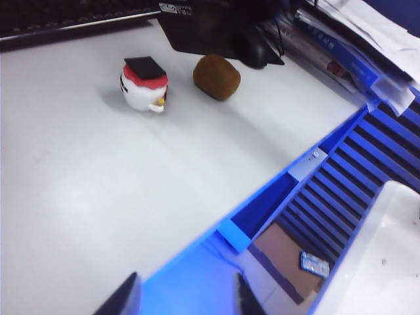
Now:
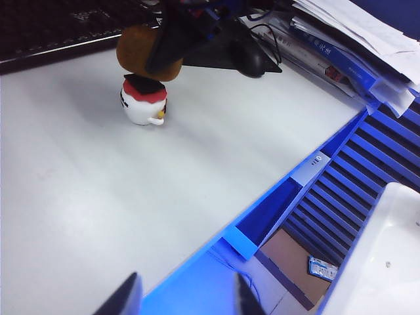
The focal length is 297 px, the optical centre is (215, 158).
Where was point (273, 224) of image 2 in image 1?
[268, 218]
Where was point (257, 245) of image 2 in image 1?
[251, 238]
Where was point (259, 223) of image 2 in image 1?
[254, 216]
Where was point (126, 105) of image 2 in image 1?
[126, 90]
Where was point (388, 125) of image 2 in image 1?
[387, 123]
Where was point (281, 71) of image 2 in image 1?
[283, 63]
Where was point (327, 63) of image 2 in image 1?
[329, 58]
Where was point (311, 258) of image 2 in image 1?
[303, 253]
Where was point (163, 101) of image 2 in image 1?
[164, 88]
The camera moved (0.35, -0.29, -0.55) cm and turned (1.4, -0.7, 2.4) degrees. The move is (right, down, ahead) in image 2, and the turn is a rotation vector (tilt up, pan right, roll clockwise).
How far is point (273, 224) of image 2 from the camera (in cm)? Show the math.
Same point in image 1: (268, 218)
Lens distortion: small
With the camera's turn undone = (268, 218) rotated by (-1.4, 0.7, -2.4) degrees = (275, 223)
Parallax in x = 275 - 273 = 2 px, too small to triangulate
Estimated depth ≈ 102.9 cm
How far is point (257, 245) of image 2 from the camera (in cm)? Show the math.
Same point in image 1: (251, 238)
Lens distortion: small
With the camera's turn undone = (251, 238) rotated by (-1.4, 0.7, -2.4) degrees = (258, 244)
Parallax in x = 258 - 257 = 1 px, too small to triangulate
Estimated depth ≈ 112.1 cm
